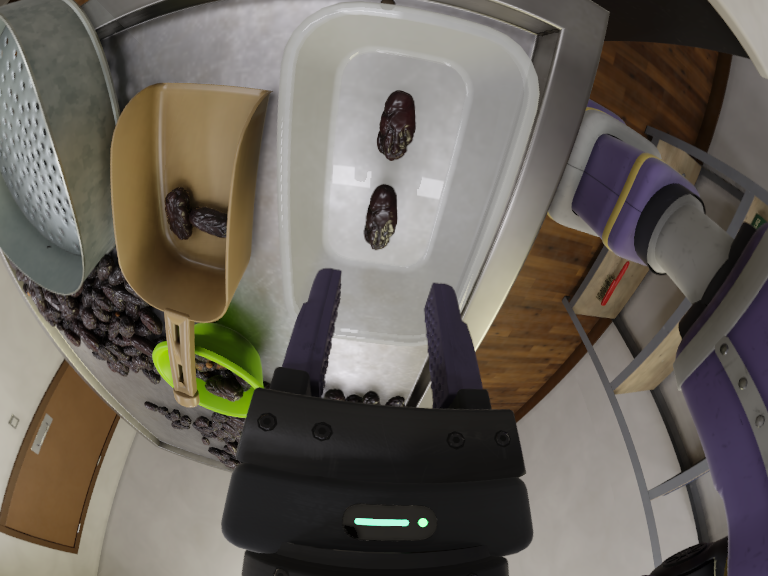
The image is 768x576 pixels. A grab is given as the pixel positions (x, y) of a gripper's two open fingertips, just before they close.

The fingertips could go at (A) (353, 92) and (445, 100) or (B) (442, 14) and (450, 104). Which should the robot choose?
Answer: A

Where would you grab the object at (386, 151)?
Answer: [[361, 117], [432, 130]]

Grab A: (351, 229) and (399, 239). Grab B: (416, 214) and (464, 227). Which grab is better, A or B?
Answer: A

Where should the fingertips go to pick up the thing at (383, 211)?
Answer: [[351, 205], [413, 218]]

